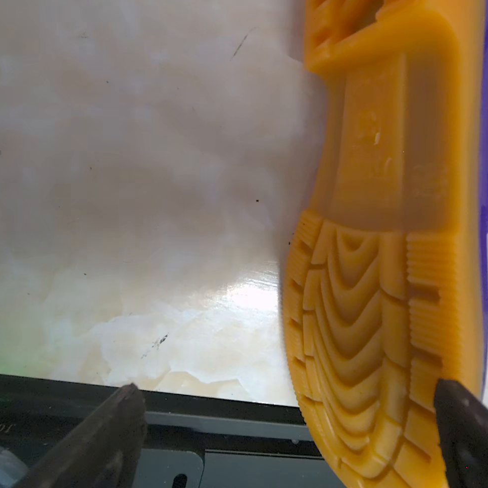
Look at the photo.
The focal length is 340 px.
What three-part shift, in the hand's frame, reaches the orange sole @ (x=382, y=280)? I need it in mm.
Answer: 32 millimetres right, 21 millimetres up, 27 millimetres forward
